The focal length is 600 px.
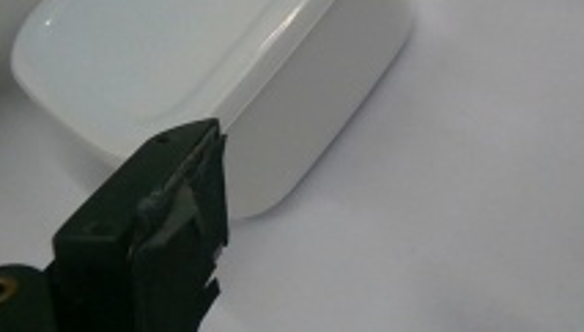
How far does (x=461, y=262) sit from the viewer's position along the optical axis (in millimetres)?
187

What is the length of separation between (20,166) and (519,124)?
230 mm

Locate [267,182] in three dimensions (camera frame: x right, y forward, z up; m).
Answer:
(-0.008, 0.213, -0.005)

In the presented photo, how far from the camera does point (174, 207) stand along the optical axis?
0.273 ft

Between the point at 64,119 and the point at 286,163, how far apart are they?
73 millimetres

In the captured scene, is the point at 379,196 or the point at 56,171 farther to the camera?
the point at 56,171

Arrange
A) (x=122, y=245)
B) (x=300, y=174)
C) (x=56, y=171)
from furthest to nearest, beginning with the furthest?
(x=56, y=171) > (x=300, y=174) > (x=122, y=245)

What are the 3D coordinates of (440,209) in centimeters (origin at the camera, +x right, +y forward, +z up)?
(5.0, 19.8, -1.5)

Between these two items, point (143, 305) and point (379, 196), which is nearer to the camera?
point (143, 305)

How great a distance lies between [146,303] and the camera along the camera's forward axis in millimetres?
74

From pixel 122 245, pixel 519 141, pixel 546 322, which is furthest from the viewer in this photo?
pixel 519 141

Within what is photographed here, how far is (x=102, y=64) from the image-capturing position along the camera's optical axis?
20.5cm

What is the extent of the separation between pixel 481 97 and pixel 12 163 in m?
0.223

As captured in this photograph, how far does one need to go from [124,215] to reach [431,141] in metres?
0.153

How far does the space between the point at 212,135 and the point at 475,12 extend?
163 mm

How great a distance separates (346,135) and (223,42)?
65 mm

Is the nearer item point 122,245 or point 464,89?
point 122,245

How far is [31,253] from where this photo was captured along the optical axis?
27.1 cm

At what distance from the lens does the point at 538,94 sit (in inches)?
7.83

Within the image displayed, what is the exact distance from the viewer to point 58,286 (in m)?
0.074

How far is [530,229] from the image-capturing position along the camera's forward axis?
181 mm

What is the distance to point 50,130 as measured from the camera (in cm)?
30.4

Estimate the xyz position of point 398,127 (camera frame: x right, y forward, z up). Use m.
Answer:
(0.040, 0.219, 0.014)
